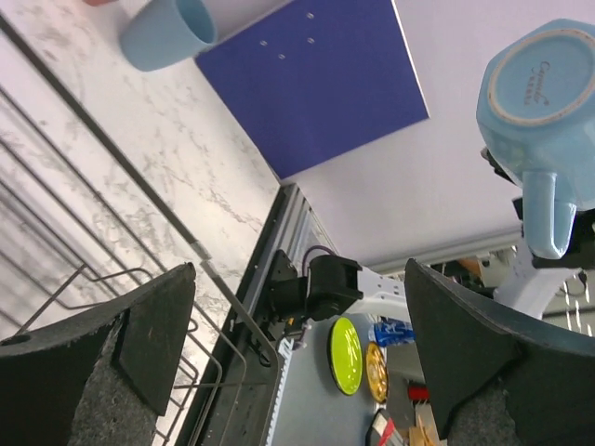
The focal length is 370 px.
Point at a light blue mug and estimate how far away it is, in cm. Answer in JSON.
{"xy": [535, 106], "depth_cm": 16.9}
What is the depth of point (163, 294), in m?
0.115
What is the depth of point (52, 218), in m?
0.328
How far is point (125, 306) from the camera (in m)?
0.097
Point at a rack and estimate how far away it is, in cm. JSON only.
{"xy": [75, 251], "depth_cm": 33.7}
